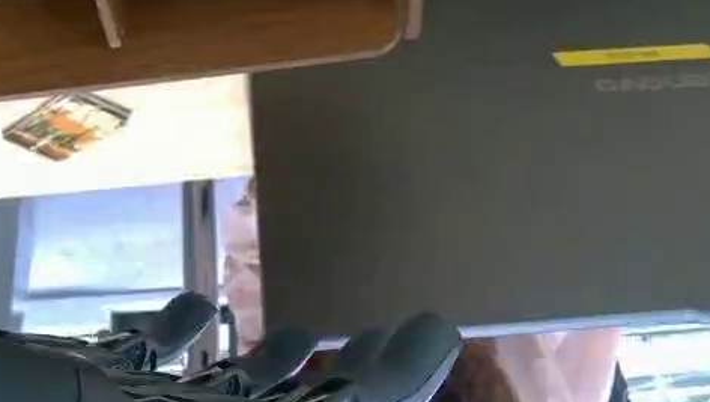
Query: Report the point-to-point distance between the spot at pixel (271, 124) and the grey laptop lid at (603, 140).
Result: 5.2 in
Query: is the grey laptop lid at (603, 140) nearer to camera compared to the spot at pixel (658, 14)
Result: Yes
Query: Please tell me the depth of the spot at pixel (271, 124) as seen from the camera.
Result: 10.5 in
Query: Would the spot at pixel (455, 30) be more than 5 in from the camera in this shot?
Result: Yes
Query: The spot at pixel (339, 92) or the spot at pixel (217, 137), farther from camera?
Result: The spot at pixel (217, 137)
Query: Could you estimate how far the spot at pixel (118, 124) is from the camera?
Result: 19.3 in
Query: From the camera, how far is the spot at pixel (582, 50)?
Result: 12.4 in
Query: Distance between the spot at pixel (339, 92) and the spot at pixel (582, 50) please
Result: 4.6 in
